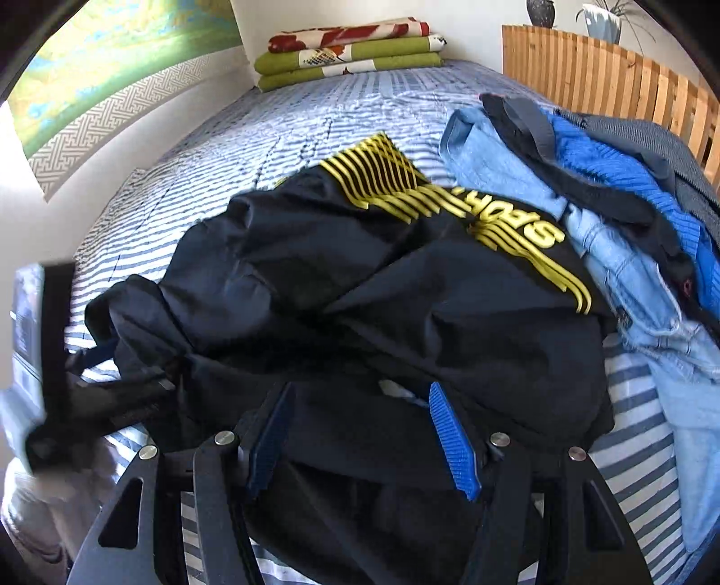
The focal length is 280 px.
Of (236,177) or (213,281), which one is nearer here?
(213,281)

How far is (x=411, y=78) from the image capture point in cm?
62.5

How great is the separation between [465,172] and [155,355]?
29.9 cm

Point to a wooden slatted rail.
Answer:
(608, 81)

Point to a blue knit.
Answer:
(599, 162)

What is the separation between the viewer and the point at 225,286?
0.566ft

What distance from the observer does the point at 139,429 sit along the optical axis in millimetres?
155

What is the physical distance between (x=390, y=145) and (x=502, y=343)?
0.170 metres

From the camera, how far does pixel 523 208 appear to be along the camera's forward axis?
0.522ft

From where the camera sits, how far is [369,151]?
189 mm

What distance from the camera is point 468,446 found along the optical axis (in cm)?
6.9

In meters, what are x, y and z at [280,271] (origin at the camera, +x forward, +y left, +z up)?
(0.167, 0.051, 0.024)

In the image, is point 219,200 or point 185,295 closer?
point 185,295

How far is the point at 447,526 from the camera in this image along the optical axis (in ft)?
0.352

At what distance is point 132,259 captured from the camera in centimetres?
30.5

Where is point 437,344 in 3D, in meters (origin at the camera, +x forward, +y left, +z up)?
(0.143, -0.041, -0.018)

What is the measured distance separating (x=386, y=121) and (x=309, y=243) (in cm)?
33.5

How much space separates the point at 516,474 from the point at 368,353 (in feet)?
0.374

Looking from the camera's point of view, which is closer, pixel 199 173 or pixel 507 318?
pixel 507 318

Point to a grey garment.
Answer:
(675, 144)
